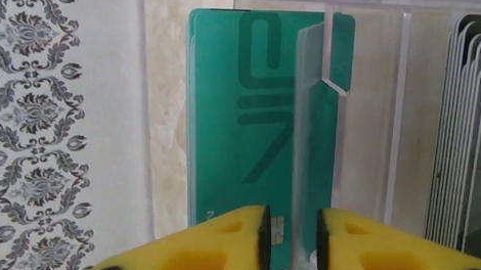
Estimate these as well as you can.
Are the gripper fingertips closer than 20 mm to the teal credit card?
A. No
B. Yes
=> A
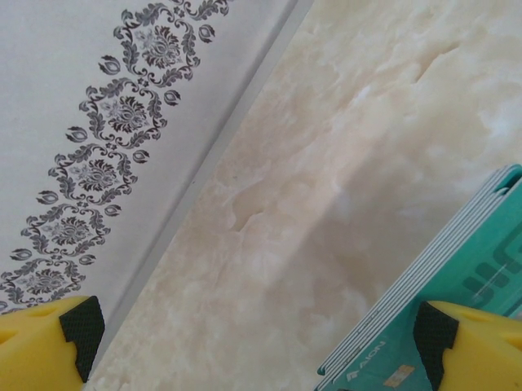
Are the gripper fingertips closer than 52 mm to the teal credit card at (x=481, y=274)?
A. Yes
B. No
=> B
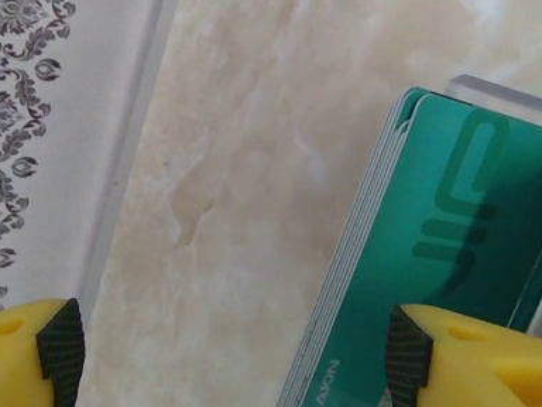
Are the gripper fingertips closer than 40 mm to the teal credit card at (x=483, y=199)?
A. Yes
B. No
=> B
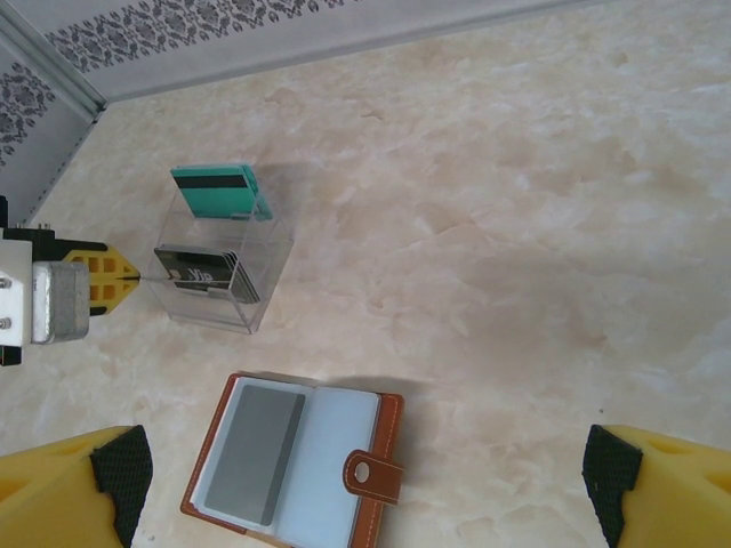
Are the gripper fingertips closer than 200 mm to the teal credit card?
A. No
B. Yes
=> A
